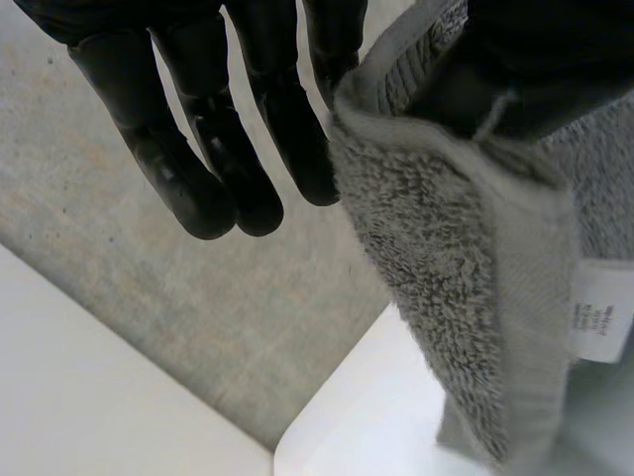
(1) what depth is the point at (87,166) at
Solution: Depth: 67.6 centimetres.
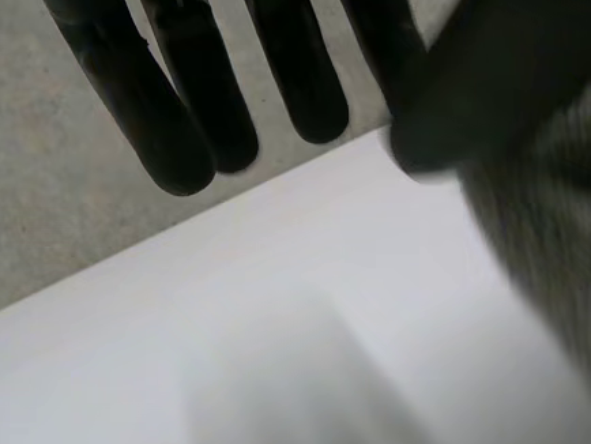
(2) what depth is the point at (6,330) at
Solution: Depth: 53.0 centimetres.
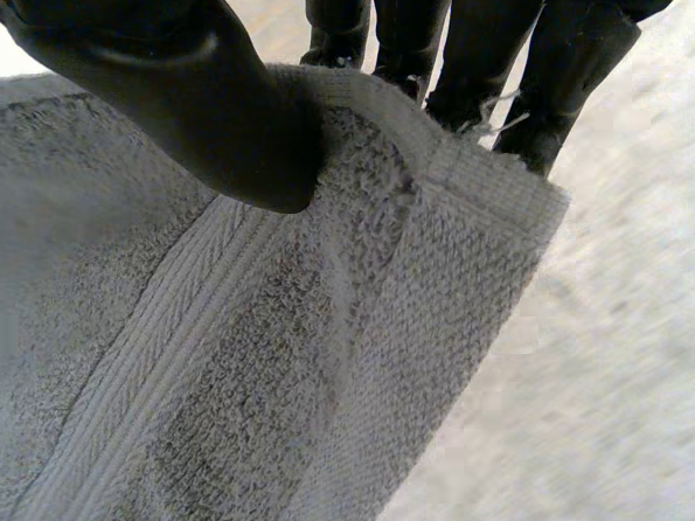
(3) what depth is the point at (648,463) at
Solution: Depth: 49.3 centimetres.
